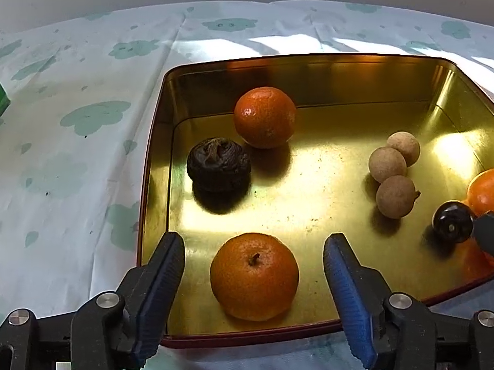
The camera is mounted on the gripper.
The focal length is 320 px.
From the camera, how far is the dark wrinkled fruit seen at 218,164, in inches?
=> 7.1 in.
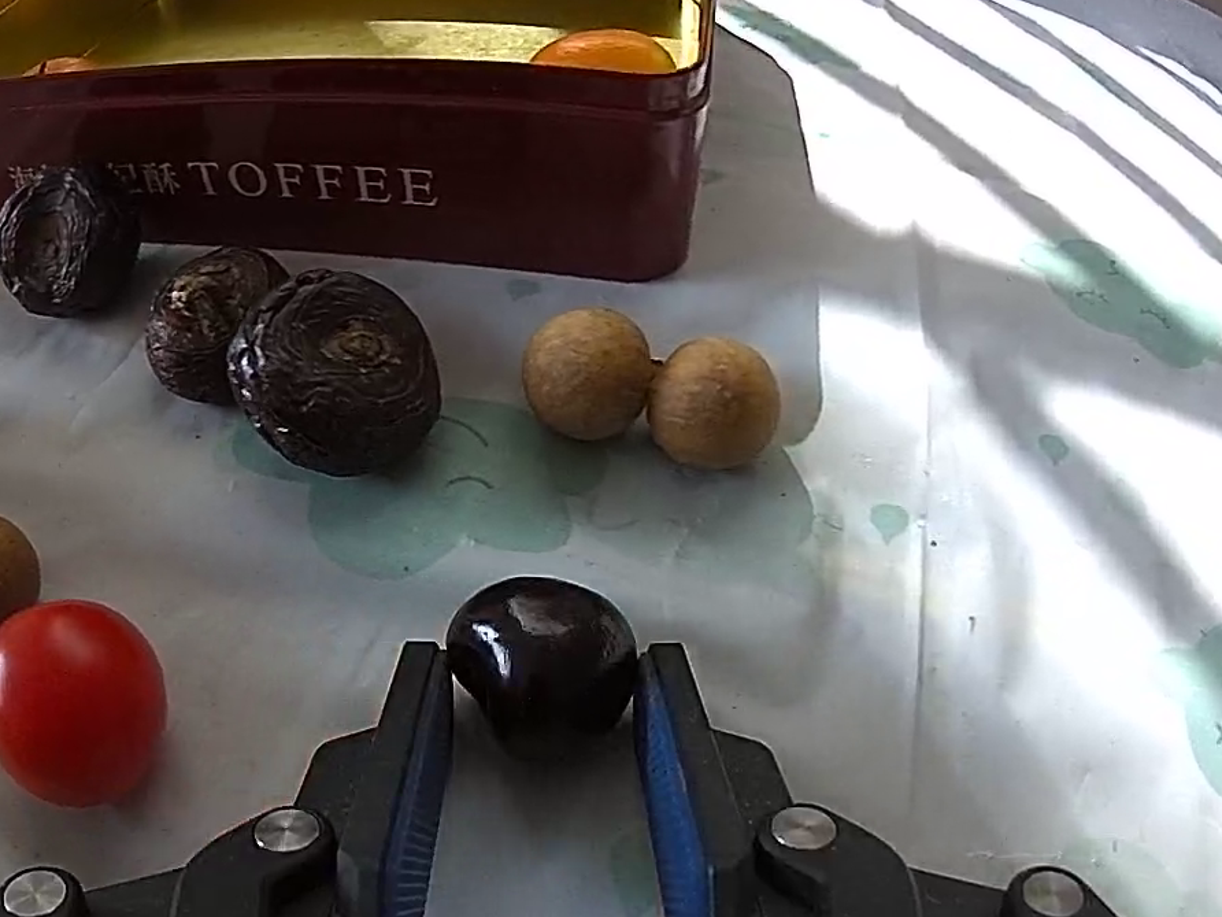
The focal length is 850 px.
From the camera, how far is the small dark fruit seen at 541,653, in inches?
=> 4.4 in.
